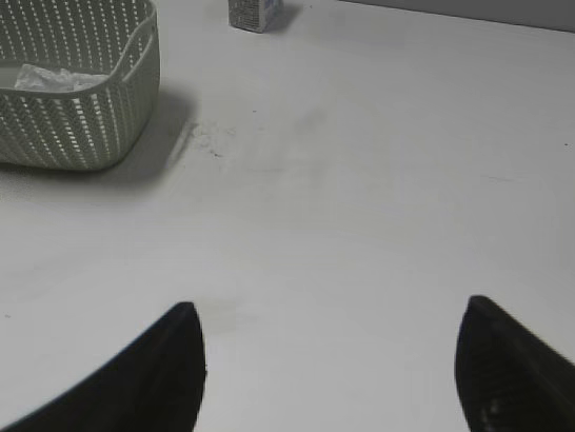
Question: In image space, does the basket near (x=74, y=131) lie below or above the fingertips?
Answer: The basket near (x=74, y=131) appears above the fingertips in the shot.

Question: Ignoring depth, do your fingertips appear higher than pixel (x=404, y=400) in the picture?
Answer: Yes.

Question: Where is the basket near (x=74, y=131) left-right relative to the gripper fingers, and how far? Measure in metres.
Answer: Something like 0.182 m to the left.

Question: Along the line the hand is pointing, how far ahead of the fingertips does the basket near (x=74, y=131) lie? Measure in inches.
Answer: About 11.0 in, forward only.

